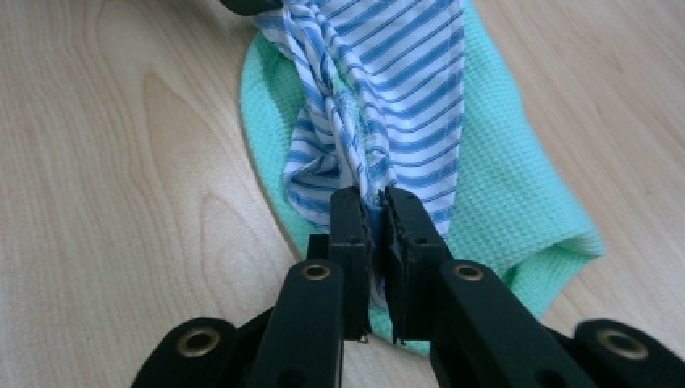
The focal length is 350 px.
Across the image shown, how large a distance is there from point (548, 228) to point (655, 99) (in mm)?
197

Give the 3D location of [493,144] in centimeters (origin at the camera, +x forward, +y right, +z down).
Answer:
(13.0, 5.6, -1.8)

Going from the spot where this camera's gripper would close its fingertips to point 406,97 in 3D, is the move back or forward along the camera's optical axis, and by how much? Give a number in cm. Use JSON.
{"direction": "forward", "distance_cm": 2.3}

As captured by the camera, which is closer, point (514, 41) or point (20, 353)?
point (20, 353)

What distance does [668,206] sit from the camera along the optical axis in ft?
0.64

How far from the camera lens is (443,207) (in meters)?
0.12

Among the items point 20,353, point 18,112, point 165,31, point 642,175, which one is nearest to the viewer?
point 20,353

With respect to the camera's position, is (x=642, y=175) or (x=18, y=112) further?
(x=642, y=175)

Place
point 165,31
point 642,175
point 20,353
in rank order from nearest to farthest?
point 20,353
point 165,31
point 642,175

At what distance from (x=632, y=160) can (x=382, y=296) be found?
196 millimetres

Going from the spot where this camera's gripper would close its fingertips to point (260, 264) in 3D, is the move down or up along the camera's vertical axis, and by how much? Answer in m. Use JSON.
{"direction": "down", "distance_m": 0.018}

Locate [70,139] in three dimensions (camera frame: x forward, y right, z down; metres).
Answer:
(0.118, -0.092, -0.018)

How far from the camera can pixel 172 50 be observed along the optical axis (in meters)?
0.14

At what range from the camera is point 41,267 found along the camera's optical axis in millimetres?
101

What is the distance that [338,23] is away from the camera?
0.453ft

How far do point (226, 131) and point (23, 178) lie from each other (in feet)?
0.21

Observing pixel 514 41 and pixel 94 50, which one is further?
pixel 514 41

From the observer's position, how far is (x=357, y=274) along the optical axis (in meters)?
0.07

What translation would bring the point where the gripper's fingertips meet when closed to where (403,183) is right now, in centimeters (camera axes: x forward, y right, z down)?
(0.8, 1.2, -1.0)

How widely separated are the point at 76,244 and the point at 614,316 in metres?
0.21

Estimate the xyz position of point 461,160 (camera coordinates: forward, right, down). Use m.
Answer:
(0.124, 0.042, -0.012)

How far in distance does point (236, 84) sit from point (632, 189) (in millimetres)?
212

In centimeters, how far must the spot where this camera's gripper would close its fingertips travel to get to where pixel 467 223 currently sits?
3.7

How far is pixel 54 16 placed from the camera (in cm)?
13.4

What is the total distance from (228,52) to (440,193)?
108 mm

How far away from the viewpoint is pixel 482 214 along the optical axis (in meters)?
0.12

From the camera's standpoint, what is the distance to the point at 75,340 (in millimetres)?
97
